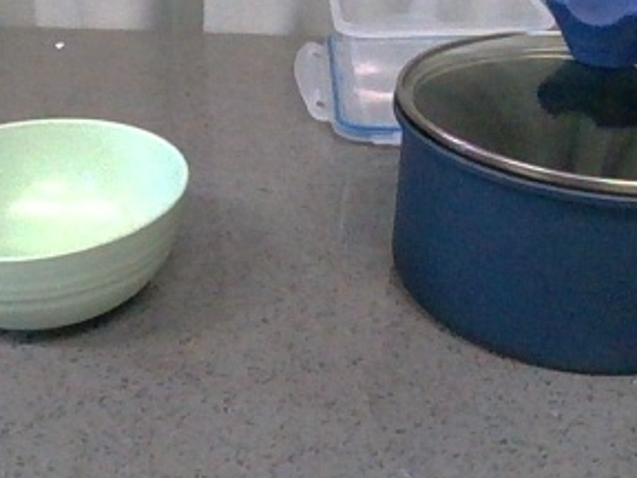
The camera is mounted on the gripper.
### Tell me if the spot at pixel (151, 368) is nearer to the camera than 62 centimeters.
Yep.

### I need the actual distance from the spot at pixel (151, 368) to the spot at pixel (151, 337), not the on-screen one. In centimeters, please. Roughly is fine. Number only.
2

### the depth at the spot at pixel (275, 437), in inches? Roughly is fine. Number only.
13

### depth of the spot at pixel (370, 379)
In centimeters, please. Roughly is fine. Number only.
35

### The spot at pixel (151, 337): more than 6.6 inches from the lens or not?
Yep.

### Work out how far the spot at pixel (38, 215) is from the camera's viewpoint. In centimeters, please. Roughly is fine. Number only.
43

